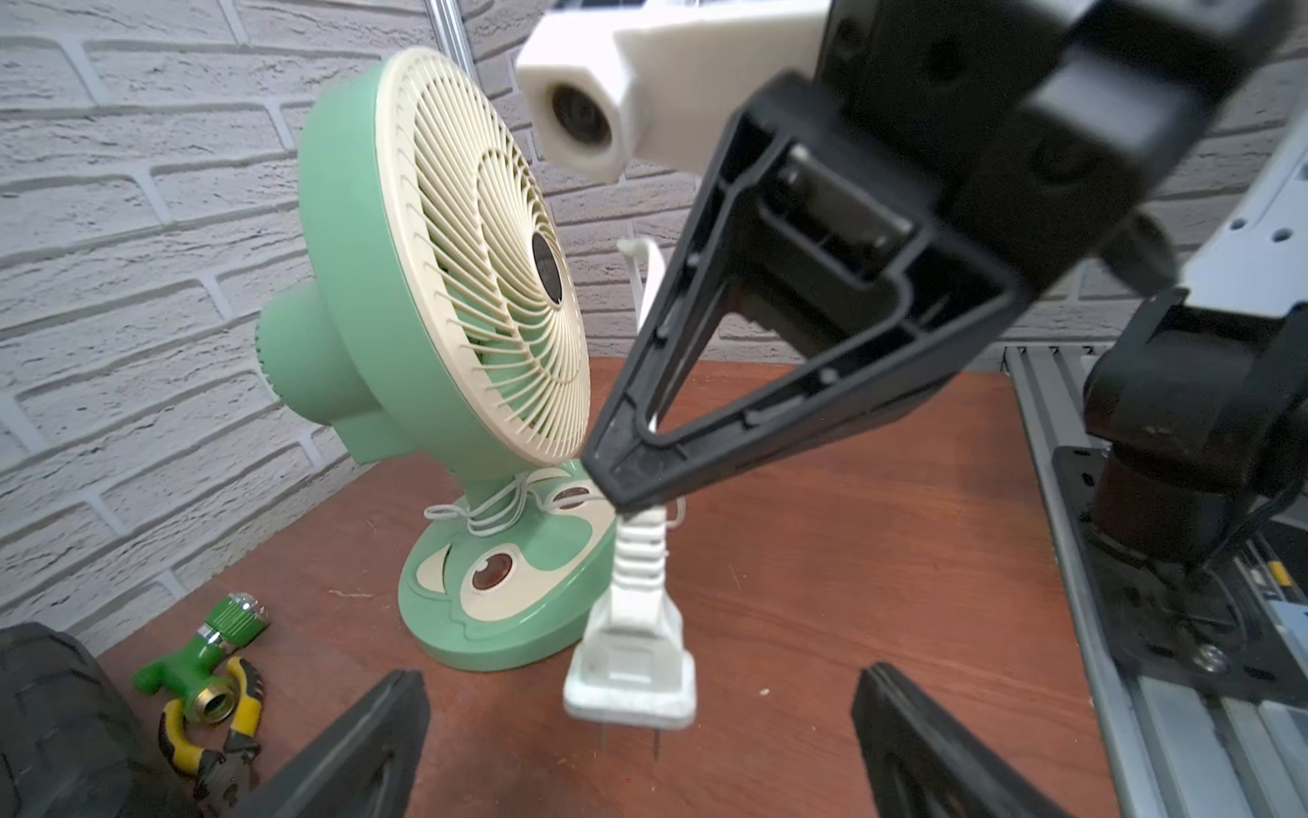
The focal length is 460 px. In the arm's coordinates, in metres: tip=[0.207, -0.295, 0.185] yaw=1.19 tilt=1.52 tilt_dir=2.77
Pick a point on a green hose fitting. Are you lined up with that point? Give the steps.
Green hose fitting: pixel (206, 651)
Spot straight below the gripper: below the picture
Gap right in the picture ≈ -0.369 m
Gap up in the picture ≈ 0.160 m
Picture right, in the arm's axes = (cos(yaw), sin(yaw)) = (cos(1.19), sin(1.19)) = (0.372, 0.928)
Picture up, in the arm's axes = (-sin(yaw), cos(yaw)) = (-0.928, 0.372)
Move = gap right × picture right + gap up × picture up = -0.369 × (0.372, 0.928) + 0.160 × (-0.928, 0.372) = (-0.286, -0.283) m
Goal = tip + move = (0.207, -0.295) + (-0.286, -0.283) = (-0.079, -0.578) m
Distance to move = √((-0.286)² + (-0.283)²) = 0.402 m
Lined up (within 0.02 m)? 0.402 ≥ 0.02, so no
